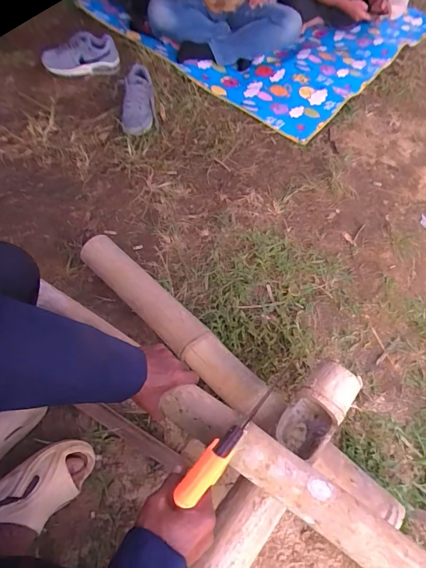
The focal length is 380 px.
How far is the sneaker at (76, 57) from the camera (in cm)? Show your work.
Edge pixels: (41, 59), (118, 53)
Real size parallel to the image plane ~ 30.8 cm
Size in the image = sqrt((118 - 41)**2 + (59 - 53)**2) = 77 px
Depth = focal length * real size / size in the image = 380 * 30.8 / 77 = 152.0 cm
